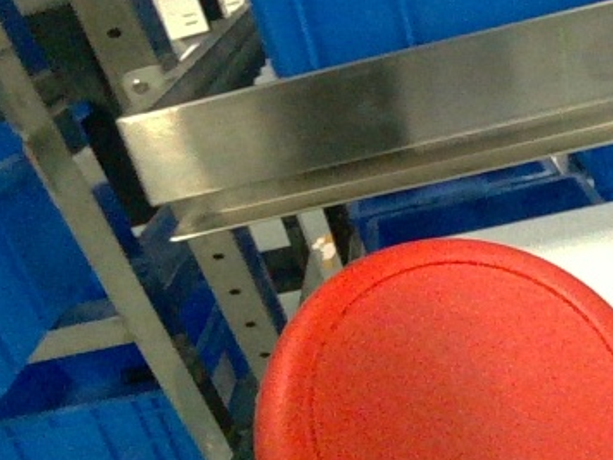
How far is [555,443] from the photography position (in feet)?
0.203

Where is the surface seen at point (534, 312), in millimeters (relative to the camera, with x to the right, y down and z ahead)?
(22, 8, 66)

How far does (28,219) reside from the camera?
0.754 m

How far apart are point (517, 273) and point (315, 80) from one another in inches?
15.96

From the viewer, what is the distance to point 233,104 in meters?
0.477

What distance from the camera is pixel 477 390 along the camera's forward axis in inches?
2.53

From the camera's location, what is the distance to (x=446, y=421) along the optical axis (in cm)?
6.4

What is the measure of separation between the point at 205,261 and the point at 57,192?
14.3cm

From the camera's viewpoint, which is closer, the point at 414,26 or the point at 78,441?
the point at 414,26

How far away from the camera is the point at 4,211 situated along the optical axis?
0.715 metres

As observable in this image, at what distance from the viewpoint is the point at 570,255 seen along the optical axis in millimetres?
522

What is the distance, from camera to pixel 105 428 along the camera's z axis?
3.368ft

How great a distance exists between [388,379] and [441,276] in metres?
0.011

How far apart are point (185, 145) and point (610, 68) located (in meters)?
0.294

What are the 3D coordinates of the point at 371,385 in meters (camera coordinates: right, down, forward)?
(0.006, 0.014, 0.065)

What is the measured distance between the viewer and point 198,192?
513 mm

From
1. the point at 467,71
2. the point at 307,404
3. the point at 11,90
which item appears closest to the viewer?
the point at 307,404

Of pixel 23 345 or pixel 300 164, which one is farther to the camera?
pixel 23 345

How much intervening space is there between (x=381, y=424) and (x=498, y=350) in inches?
0.51

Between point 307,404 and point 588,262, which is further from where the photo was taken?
point 588,262

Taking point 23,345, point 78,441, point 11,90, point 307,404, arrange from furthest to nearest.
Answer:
1. point 78,441
2. point 23,345
3. point 11,90
4. point 307,404

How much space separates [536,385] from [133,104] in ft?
1.733

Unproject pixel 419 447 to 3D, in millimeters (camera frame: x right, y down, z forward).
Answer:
(10, 19, 63)
